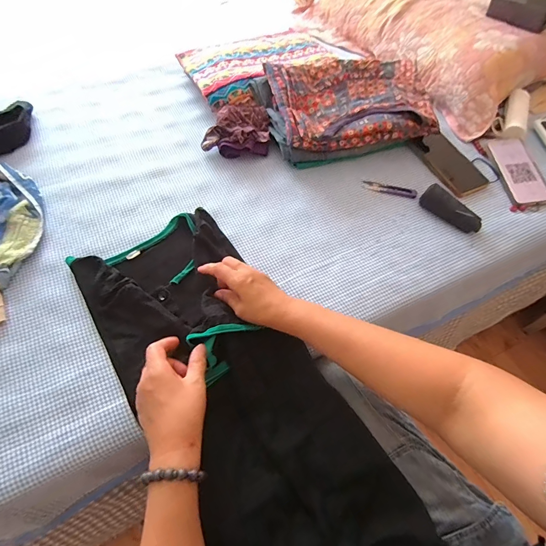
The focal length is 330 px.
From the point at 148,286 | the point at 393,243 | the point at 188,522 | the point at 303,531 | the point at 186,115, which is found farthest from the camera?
the point at 186,115

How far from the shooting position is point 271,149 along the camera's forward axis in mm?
659

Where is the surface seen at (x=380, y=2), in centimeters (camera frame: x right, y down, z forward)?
(27.7, -69.4, 83.6)

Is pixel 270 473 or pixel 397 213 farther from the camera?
pixel 397 213

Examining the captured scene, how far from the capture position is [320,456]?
39.8 cm

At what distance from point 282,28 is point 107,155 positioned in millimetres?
703

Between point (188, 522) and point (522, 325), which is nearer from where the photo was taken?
point (188, 522)

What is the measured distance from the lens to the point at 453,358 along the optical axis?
0.33 metres

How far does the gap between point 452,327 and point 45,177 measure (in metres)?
0.83

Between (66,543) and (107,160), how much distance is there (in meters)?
0.64

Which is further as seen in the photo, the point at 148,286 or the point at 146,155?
the point at 146,155

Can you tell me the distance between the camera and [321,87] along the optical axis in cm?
64.7

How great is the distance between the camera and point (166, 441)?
322mm

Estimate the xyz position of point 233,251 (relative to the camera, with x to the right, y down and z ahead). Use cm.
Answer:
(-6.4, -3.4, 52.7)

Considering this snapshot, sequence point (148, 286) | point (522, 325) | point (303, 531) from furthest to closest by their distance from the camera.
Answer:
point (522, 325) → point (148, 286) → point (303, 531)

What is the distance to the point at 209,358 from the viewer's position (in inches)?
16.18

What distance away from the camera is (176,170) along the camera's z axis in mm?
615

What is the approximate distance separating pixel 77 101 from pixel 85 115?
63 mm

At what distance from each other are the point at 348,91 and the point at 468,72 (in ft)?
0.90

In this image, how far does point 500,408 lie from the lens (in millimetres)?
285

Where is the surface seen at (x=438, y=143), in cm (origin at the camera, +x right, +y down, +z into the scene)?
(34.7, -27.2, 68.2)

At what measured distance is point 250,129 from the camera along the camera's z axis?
63.9 cm

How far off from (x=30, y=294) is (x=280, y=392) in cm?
37.9
